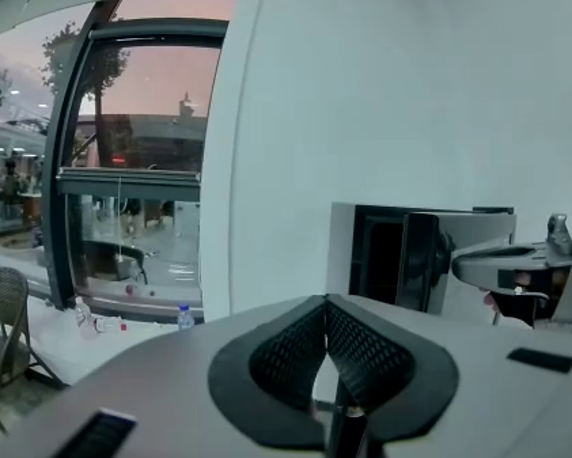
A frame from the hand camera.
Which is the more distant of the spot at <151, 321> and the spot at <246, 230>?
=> The farther one is the spot at <151, 321>.
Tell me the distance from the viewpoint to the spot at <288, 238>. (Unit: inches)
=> Looks like 28.1 inches.
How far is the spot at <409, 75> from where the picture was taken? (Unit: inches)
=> 25.5 inches from the camera.
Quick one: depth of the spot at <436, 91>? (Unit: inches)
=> The spot at <436, 91> sits about 26.6 inches away.
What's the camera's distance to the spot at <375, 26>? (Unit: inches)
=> 23.0 inches, roughly.
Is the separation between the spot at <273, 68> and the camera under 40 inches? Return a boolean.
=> True
